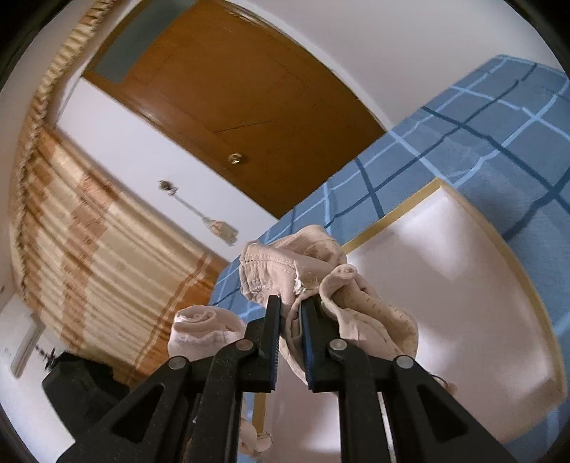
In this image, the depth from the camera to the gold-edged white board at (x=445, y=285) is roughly 16.6cm.
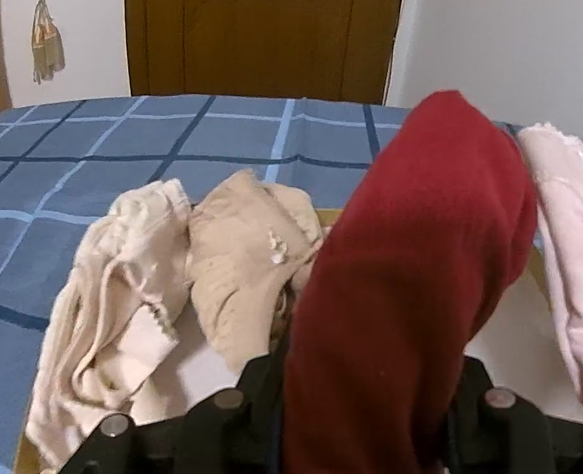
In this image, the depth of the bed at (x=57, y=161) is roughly 38.5cm.
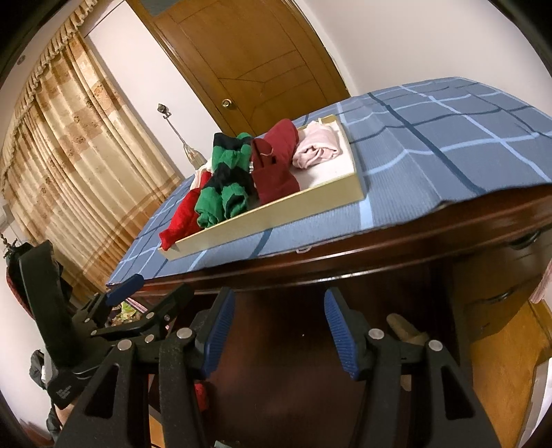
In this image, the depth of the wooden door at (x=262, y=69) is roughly 103.3cm.
